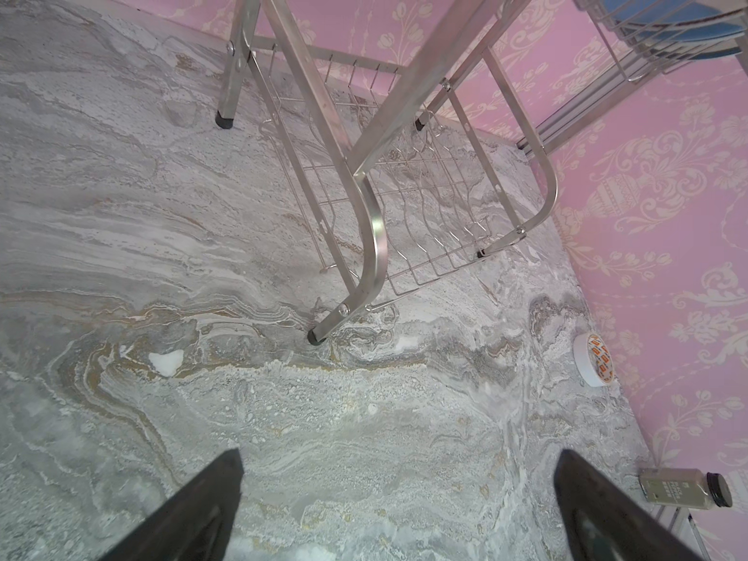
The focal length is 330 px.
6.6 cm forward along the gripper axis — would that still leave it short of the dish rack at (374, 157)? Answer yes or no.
yes
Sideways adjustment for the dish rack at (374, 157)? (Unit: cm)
1.2 left
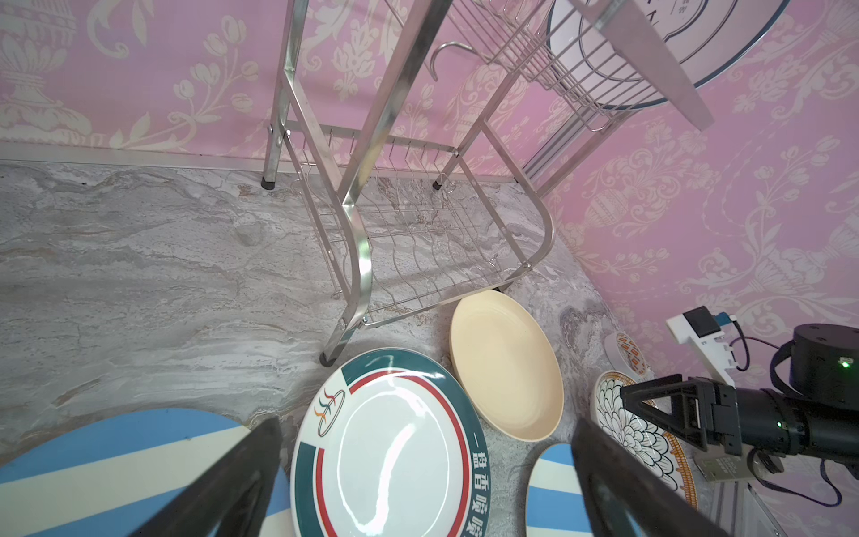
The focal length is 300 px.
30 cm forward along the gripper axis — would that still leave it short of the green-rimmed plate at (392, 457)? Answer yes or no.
no
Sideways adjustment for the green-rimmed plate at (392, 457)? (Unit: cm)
3.2 left
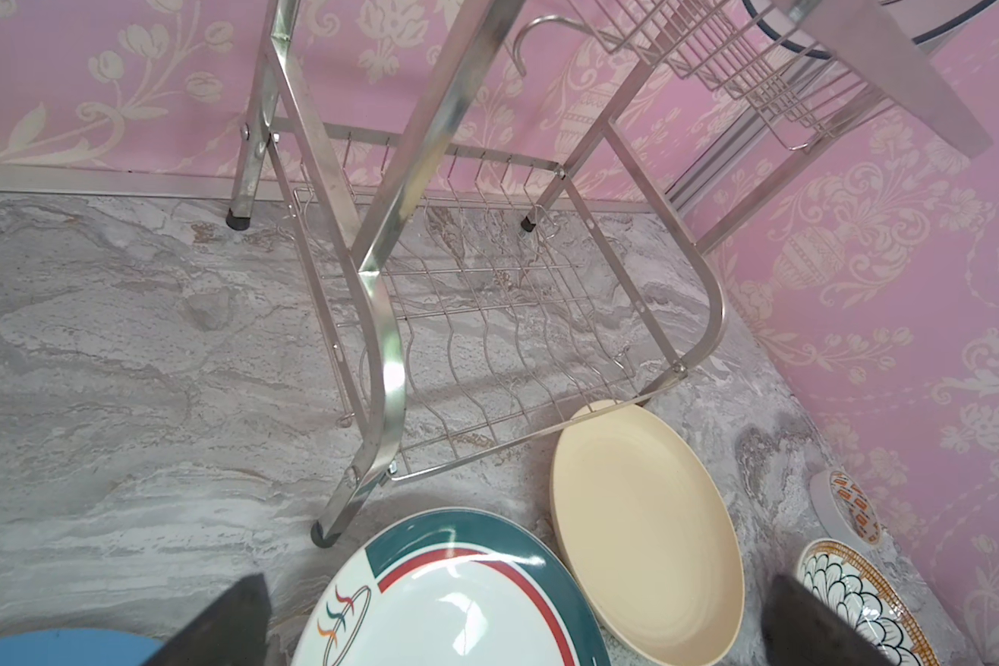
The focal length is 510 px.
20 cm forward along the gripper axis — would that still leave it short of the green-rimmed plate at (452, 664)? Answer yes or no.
no
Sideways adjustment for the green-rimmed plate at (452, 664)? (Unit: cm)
3.5 left
